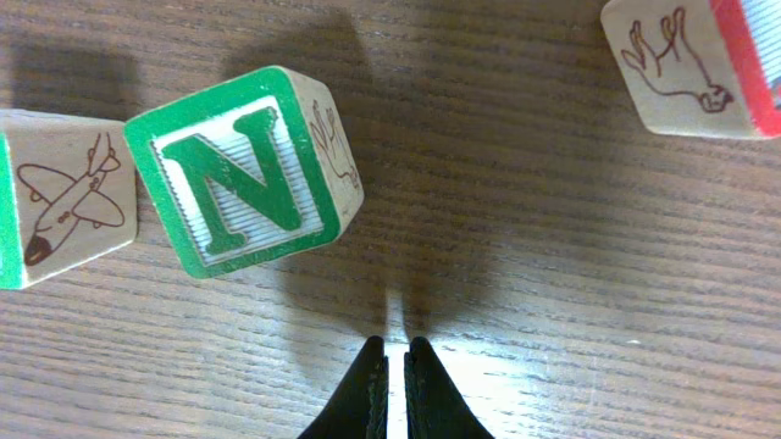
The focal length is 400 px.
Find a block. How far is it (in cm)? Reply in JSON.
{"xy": [239, 150], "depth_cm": 6.4}
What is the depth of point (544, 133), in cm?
9.0
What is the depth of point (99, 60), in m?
0.092
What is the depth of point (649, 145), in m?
0.089
